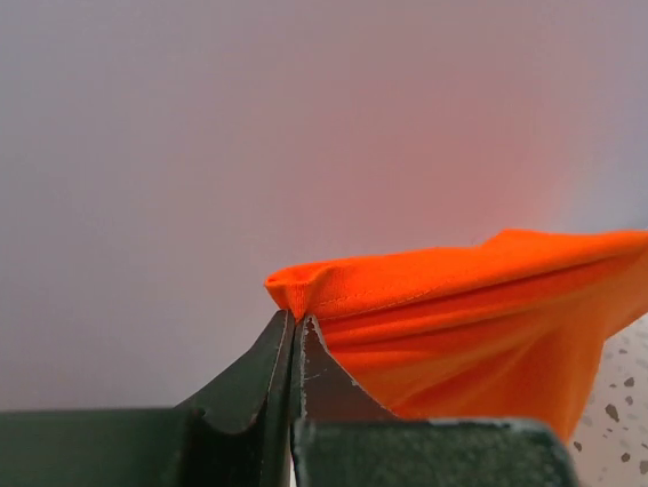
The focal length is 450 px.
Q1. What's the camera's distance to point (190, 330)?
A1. Approx. 0.513 m.

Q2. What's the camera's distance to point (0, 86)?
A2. Approx. 0.302 m.

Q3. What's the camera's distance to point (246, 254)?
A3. Approx. 0.481 m.

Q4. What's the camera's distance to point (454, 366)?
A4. Approx. 0.161 m.

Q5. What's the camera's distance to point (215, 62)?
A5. Approx. 0.352 m.

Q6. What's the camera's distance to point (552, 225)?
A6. Approx. 0.707 m.

